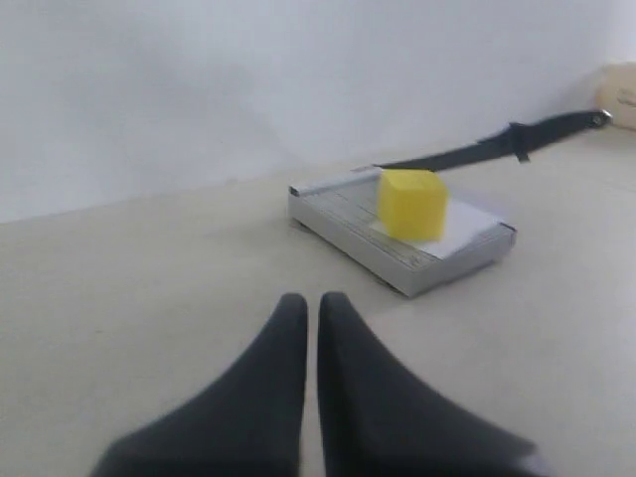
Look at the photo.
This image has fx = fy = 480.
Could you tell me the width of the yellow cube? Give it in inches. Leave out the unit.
3.1
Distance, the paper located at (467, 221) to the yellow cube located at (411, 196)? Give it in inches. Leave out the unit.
4.6
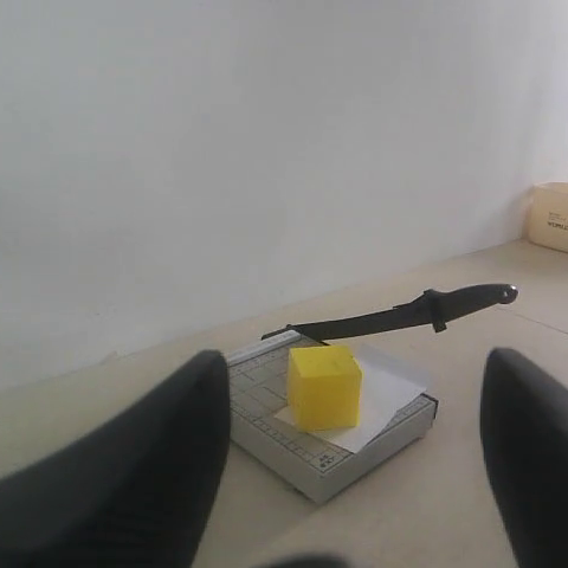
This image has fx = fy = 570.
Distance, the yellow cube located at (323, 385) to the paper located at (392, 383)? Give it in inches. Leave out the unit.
5.3
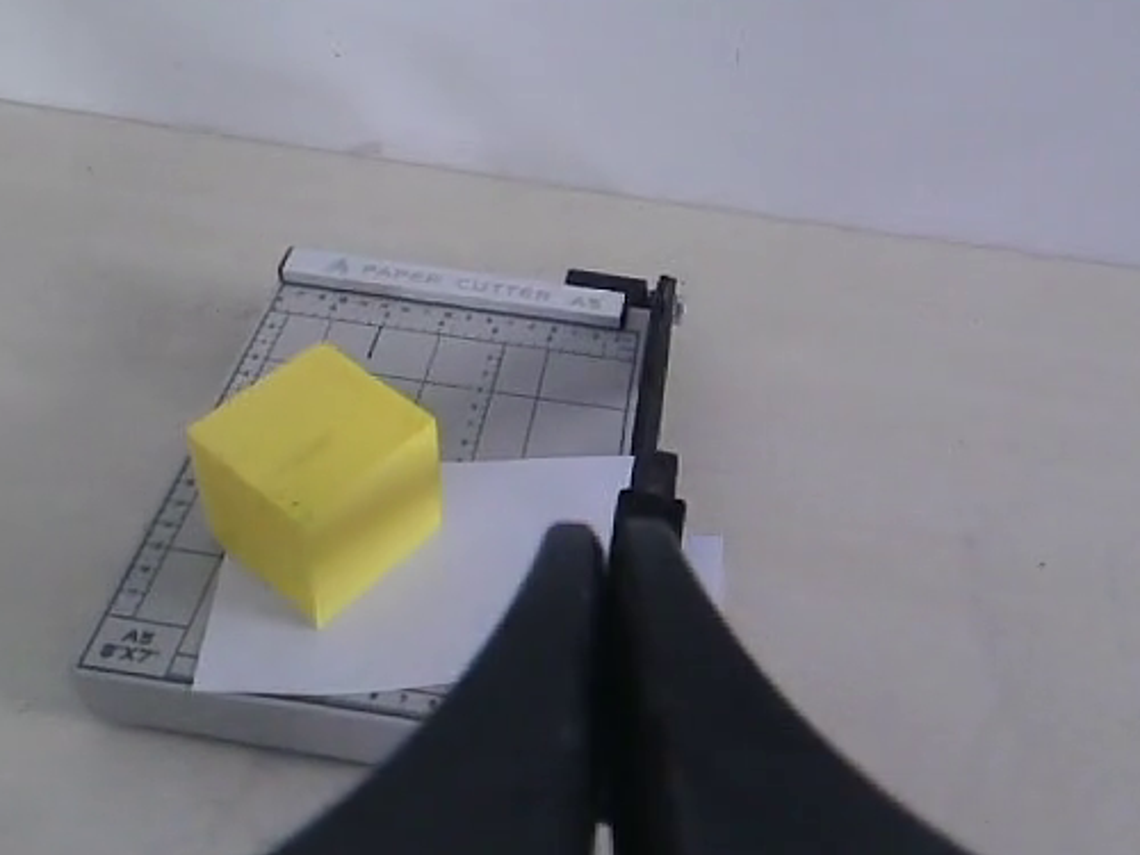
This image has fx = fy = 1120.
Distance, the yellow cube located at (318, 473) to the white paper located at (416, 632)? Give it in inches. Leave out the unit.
2.8
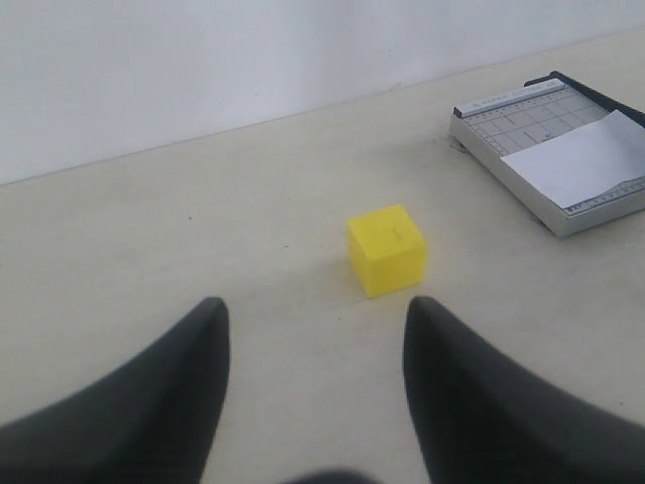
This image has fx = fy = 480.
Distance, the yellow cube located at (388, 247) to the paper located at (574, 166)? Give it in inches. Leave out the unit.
10.3
